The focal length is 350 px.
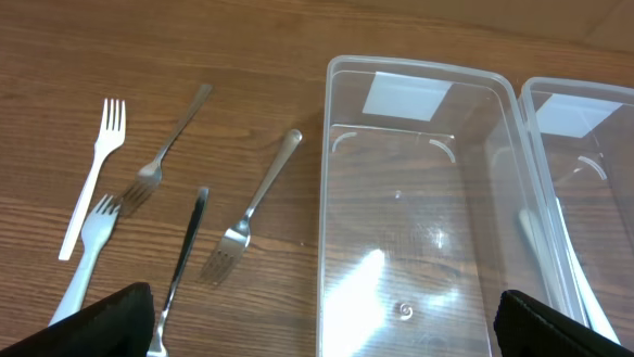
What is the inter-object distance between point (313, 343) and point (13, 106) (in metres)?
0.40

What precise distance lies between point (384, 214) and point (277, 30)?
0.963 feet

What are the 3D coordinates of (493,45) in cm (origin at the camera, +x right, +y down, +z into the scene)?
(26.5, -20.0, 51.7)

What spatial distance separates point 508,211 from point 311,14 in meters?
0.37

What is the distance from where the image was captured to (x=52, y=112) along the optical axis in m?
0.39

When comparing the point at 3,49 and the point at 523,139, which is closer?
the point at 523,139

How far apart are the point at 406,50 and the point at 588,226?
0.32 meters

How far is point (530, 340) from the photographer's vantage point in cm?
7.9

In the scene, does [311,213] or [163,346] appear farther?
[311,213]

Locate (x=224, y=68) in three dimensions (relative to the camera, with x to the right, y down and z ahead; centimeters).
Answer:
(-11.6, -13.7, 44.4)

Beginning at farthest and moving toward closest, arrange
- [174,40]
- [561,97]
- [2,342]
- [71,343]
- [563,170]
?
1. [174,40]
2. [563,170]
3. [561,97]
4. [2,342]
5. [71,343]

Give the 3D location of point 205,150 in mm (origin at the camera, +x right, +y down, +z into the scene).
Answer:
(-121, -31, 388)

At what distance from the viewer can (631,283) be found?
0.36 metres

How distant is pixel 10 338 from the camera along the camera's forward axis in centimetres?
29.2

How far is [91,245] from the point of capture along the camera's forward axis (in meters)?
0.33

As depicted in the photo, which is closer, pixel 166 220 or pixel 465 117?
pixel 166 220

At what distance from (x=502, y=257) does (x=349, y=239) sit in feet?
0.54

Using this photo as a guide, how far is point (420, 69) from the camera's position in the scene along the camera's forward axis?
34.5cm

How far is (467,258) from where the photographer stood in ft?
1.18

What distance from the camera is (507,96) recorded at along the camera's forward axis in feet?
1.11

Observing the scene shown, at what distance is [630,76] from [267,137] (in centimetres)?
55.5

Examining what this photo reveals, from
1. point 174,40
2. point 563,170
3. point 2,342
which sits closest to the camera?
point 2,342

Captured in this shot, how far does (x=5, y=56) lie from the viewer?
419 millimetres
